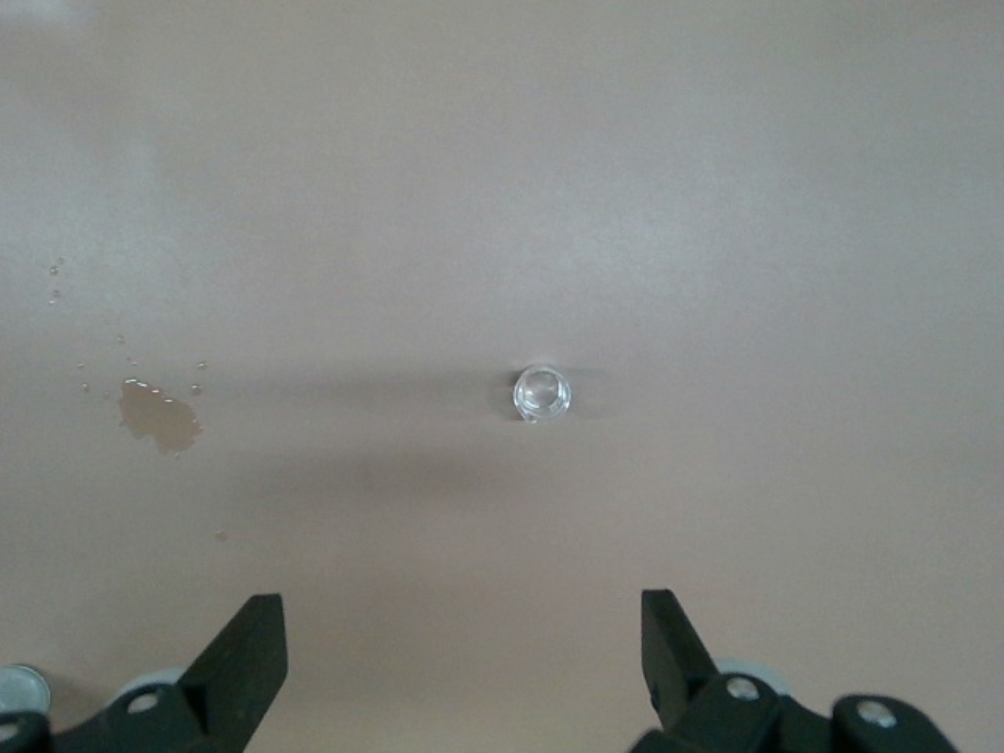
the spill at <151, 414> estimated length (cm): 8.6
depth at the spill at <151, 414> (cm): 61.5
